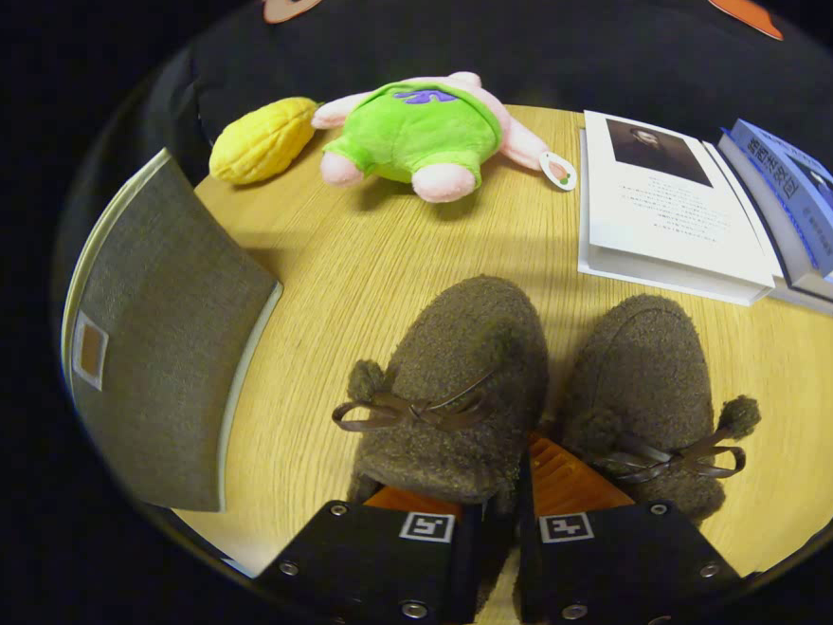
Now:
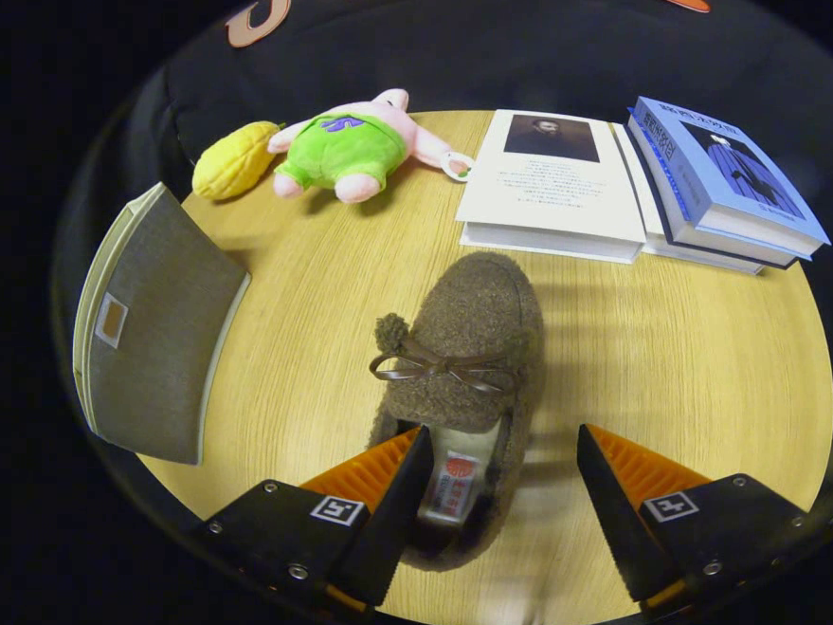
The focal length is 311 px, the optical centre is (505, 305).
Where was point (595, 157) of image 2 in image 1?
[707, 182]
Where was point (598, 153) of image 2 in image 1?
[707, 176]
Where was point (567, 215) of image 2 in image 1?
[704, 249]
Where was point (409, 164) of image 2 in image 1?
[495, 160]
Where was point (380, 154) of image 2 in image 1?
[476, 141]
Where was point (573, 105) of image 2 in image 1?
[656, 117]
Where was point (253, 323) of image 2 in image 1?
[287, 355]
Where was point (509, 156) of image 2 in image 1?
[624, 168]
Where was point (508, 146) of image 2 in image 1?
[617, 155]
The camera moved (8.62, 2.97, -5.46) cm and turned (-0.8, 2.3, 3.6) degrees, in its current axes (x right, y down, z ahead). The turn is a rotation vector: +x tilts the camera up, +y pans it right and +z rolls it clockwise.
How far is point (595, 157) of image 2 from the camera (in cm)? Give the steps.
In image 1: (707, 182)
Lens distortion: too large to triangulate
Estimated depth ≈ 30.9 cm
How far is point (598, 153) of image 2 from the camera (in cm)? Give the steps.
In image 1: (707, 176)
Lens distortion: too large to triangulate
Estimated depth ≈ 31.5 cm
